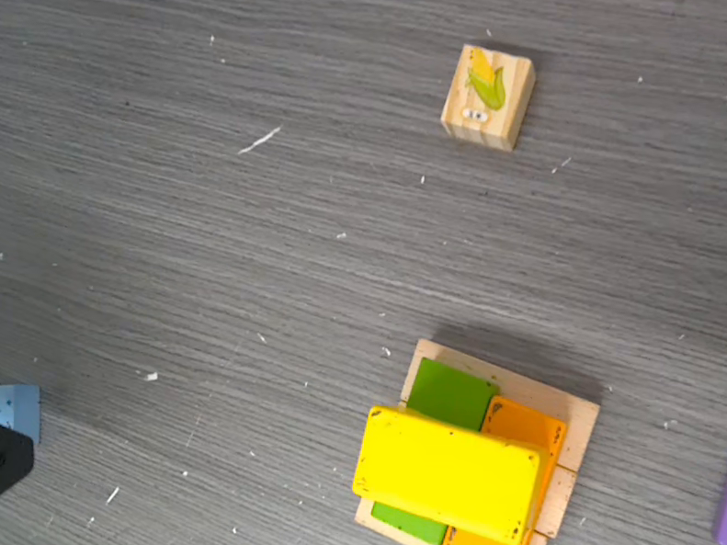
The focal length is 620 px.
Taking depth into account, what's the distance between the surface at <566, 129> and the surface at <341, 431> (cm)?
~15 cm
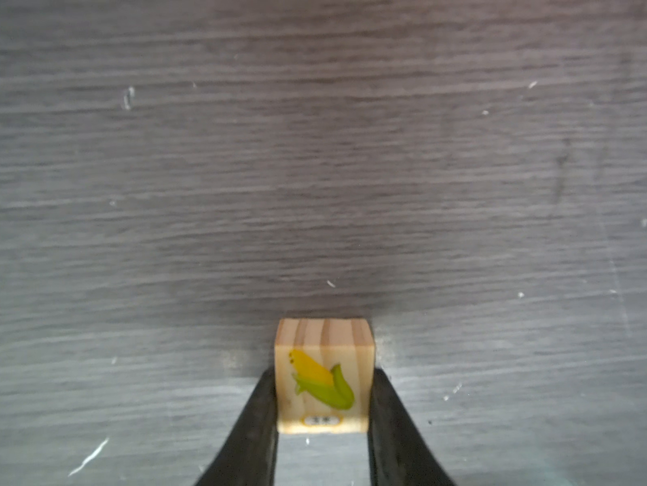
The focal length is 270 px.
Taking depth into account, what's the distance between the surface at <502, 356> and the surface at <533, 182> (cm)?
~6 cm
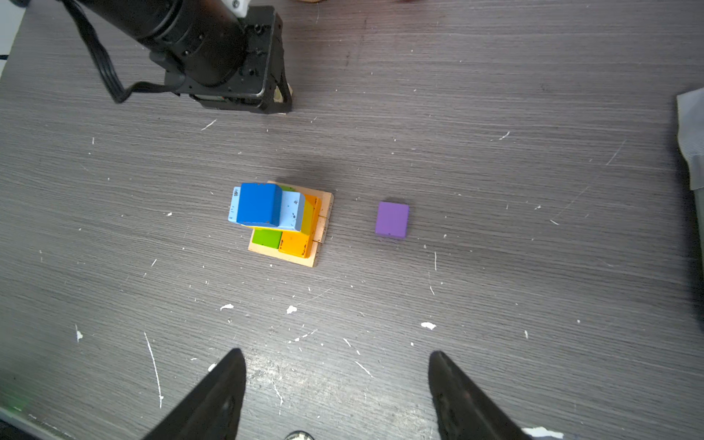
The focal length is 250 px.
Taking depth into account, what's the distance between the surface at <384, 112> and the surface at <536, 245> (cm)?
~19 cm
